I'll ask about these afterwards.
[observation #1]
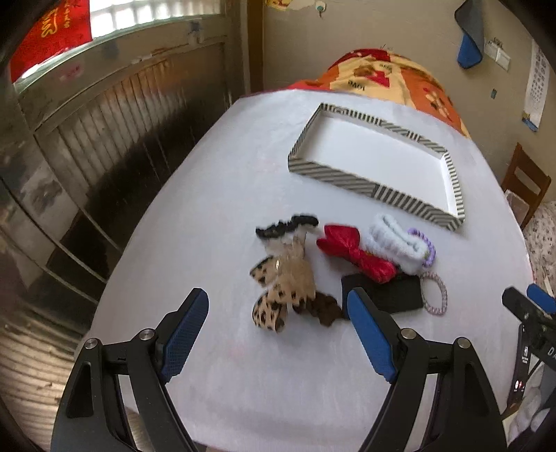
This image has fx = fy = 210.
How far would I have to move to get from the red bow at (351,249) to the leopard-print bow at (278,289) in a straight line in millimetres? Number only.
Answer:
105
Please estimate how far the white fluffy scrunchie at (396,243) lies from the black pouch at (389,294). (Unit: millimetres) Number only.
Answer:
56
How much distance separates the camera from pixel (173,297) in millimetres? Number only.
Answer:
226
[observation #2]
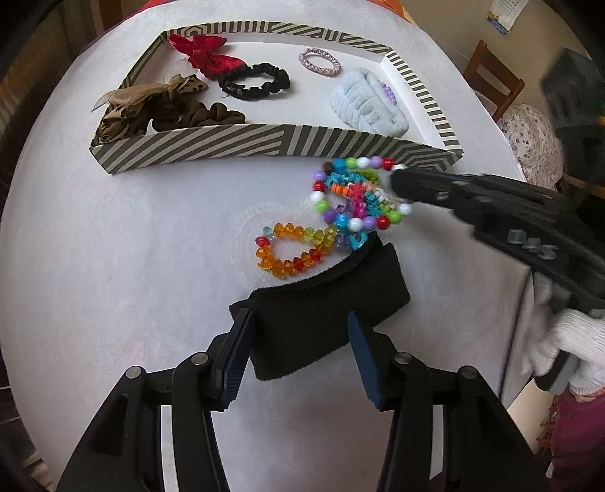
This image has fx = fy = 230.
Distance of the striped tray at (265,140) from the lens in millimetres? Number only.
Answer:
145
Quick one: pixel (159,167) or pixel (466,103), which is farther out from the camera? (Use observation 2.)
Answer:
pixel (466,103)
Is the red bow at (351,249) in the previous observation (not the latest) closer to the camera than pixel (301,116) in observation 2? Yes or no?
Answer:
no
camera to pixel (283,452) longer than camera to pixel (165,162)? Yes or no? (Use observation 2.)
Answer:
no
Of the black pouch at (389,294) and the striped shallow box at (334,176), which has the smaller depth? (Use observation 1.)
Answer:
black pouch
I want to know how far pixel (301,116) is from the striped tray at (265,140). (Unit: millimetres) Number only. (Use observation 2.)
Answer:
66
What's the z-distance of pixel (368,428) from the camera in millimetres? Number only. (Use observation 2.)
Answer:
131
